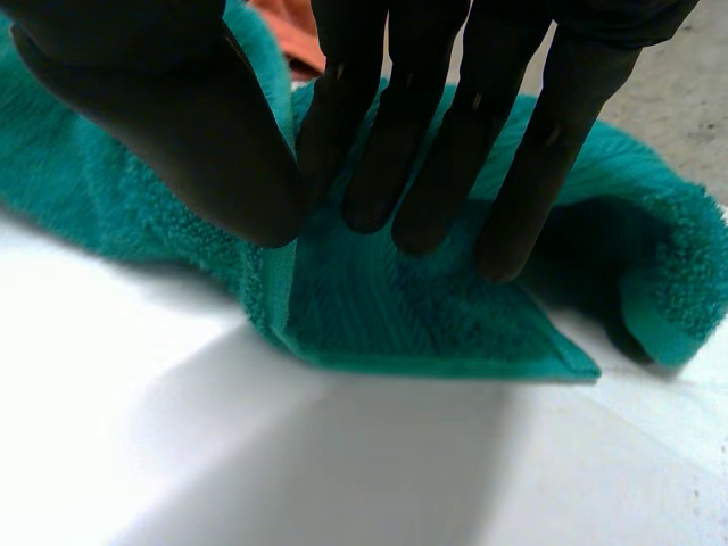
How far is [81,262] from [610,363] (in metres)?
0.20

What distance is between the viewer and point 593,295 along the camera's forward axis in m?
0.22

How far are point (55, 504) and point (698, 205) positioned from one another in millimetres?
200

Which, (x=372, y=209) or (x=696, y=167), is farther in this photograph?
(x=696, y=167)

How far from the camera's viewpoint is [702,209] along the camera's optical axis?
0.491 feet

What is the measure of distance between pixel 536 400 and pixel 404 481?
2.45 inches

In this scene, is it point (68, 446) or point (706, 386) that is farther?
point (706, 386)

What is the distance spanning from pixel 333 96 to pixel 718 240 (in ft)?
0.45

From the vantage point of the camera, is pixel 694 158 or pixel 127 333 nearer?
pixel 127 333

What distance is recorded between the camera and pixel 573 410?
15.3 cm

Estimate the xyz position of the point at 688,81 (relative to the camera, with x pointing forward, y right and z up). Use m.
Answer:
(0.536, 0.397, 0.227)

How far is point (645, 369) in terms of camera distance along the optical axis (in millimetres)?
185

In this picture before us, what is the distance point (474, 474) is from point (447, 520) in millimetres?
17

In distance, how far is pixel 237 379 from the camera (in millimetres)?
128

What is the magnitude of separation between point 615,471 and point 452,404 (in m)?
0.05

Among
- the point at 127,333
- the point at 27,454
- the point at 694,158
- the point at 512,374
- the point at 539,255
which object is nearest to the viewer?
the point at 27,454

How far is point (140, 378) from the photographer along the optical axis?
0.12 metres

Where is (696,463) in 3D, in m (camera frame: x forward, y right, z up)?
(0.146, 0.111, -0.064)

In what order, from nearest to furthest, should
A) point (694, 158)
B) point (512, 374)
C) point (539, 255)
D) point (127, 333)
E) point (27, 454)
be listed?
point (27, 454)
point (127, 333)
point (512, 374)
point (539, 255)
point (694, 158)

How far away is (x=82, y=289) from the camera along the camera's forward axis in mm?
140

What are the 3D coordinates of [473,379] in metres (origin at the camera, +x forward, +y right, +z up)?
(0.151, 0.038, -0.037)

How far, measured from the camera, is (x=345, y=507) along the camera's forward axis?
0.10m

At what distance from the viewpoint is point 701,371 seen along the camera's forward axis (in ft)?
0.64
